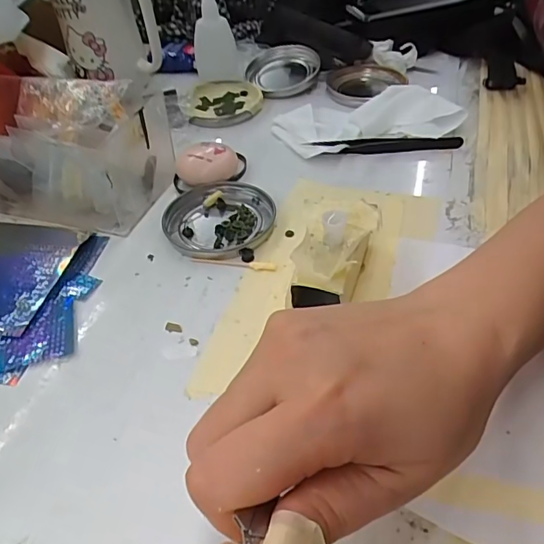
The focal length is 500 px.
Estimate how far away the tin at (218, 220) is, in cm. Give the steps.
Edge pixels: (162, 230), (276, 212)
Physical size ≈ 8.3 cm
Size in the image = sqrt((276 - 162)^2 + (230 - 212)^2) = 115 px
Depth = focal length * physical size / size in the image = 500 * 8.3 / 115 = 36.1 cm
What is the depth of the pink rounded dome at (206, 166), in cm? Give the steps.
Edge pixels: (175, 169), (238, 158)
Physical size ≈ 5.0 cm
Size in the image = sqrt((238 - 175)^2 + (169 - 158)^2) = 64 px
Depth = focal length * physical size / size in the image = 500 * 5.0 / 64 = 39.1 cm
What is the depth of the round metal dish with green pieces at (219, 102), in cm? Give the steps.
Edge pixels: (184, 103), (262, 103)
Physical size ≈ 7.7 cm
Size in the image = 262 - 184 = 78 px
Depth = focal length * physical size / size in the image = 500 * 7.7 / 78 = 49.4 cm
